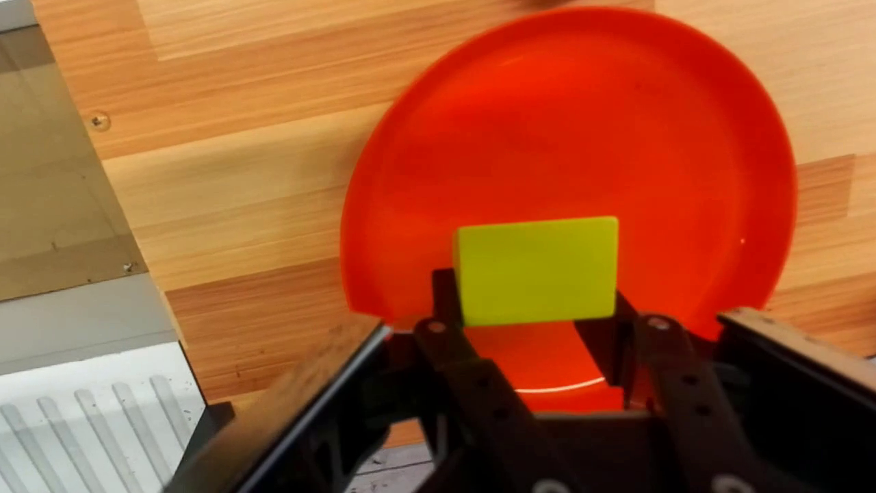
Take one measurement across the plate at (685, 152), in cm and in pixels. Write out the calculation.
True size ≈ 17.2 cm
Edges: (360, 157), (795, 180)
Size in the image = √((795 - 360)² + (180 - 157)²) = 436 px
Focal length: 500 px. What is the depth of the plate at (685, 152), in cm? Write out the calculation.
Distance = focal length × true size / size in the image = 500 × 17.2 / 436 = 19.7 cm
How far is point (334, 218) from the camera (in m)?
0.218
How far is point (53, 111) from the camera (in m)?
0.278
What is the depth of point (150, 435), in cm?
25.6
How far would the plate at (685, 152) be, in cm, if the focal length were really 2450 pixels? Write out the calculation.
Distance = focal length × true size / size in the image = 2450 × 17.2 / 436 = 96.7 cm
